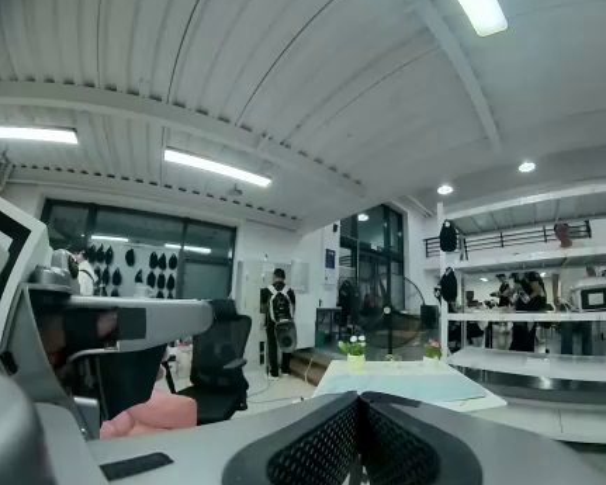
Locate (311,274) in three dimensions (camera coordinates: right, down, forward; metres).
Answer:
(0.169, 0.690, 4.584)

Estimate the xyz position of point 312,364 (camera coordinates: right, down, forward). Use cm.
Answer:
(8.1, 186.9, 294.8)

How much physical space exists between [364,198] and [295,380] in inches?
111.33

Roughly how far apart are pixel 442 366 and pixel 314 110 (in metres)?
2.325

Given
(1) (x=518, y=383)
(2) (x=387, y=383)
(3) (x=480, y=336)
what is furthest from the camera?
(3) (x=480, y=336)

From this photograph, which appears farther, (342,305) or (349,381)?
(342,305)

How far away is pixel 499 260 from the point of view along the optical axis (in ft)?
3.543

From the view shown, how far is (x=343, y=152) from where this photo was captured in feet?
8.243

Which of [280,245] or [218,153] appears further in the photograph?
[280,245]

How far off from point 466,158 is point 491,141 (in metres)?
0.389

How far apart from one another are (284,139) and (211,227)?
2402mm

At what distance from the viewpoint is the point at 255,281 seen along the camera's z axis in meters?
3.530

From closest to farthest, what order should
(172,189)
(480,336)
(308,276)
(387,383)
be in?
(387,383) < (480,336) < (172,189) < (308,276)

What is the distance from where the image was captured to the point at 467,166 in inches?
74.95

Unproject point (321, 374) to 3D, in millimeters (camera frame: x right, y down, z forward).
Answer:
(179, 1793, 2553)

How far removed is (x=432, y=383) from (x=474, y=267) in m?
1.126

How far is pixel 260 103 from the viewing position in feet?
6.340

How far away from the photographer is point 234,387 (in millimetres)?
1337

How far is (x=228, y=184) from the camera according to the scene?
346.1 centimetres

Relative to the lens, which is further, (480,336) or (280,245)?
(280,245)

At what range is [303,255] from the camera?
4.623 m

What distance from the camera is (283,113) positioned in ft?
6.679

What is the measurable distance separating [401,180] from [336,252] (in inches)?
109.59
